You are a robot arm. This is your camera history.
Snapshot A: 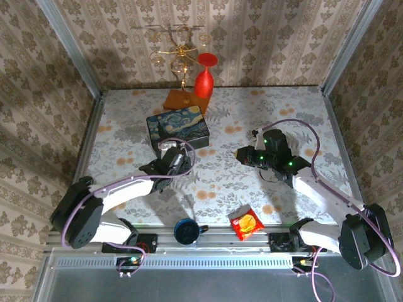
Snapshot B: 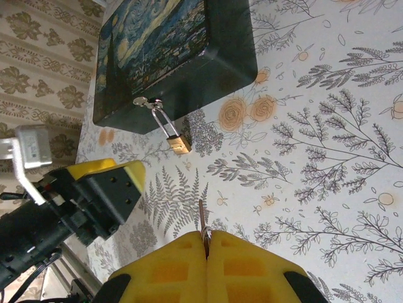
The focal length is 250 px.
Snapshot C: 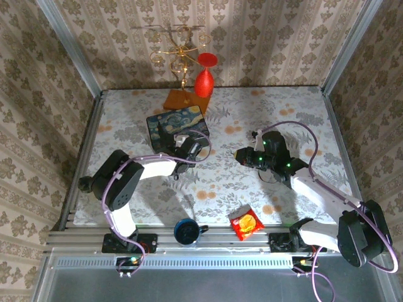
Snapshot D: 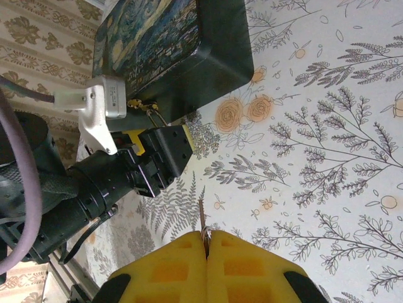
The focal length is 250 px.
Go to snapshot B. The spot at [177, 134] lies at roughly 0.321 meters from the camera.
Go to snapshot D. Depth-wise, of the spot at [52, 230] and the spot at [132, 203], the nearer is the spot at [52, 230].
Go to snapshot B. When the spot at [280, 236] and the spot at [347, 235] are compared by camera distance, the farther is the spot at [280, 236].
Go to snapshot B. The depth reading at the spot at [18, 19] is 0.606 meters.
